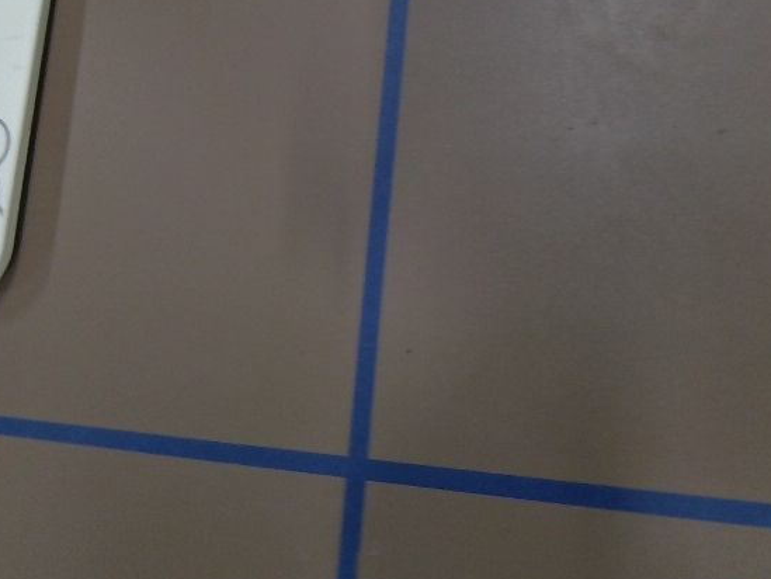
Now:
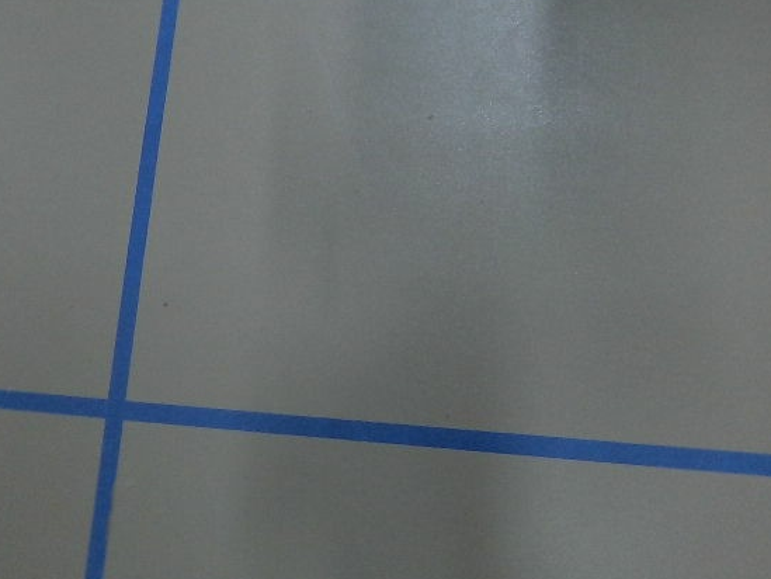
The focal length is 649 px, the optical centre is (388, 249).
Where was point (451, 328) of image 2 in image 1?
[752, 386]
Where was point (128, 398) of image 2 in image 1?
[370, 456]
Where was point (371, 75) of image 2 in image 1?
[635, 90]
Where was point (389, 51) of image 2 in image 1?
[656, 62]
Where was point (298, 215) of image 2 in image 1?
[556, 253]
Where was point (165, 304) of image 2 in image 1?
[406, 352]
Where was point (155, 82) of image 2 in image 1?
[382, 105]
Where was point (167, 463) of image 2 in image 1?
[419, 530]
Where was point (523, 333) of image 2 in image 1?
out of view
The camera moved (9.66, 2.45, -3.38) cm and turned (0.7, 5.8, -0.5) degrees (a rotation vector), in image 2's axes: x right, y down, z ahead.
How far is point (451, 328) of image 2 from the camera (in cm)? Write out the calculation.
Same point in image 1: (752, 386)
Lens distortion: small
Corrected for the turn = (752, 386) rotated by (-0.7, -5.8, 0.5) degrees = (670, 390)
Disparity in x = 670 - 451 = 219 px
Pixels from centre = 670 - 388 = 282 px
Depth = (focal length * move right - pixels from centre * move ahead) / disparity = (649 * 9.66 - 282 * (-3.38)) / 219 = (6269.34 - (-953.16)) / 219 = 7222.5 / 219 = 33.0 cm
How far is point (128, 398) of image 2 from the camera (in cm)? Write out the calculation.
Same point in image 1: (370, 456)
Lens distortion: small
Corrected for the turn = (370, 456) rotated by (-0.7, -5.8, 0.5) degrees = (302, 466)
Disparity in x = 302 - 128 = 174 px
Pixels from centre = 302 - 388 = -86 px
Depth = (focal length * move right - pixels from centre * move ahead) / disparity = (649 * 9.66 - (-86) * (-3.38)) / 174 = (6269.34 - 290.68) / 174 = 5978.66 / 174 = 34.4 cm
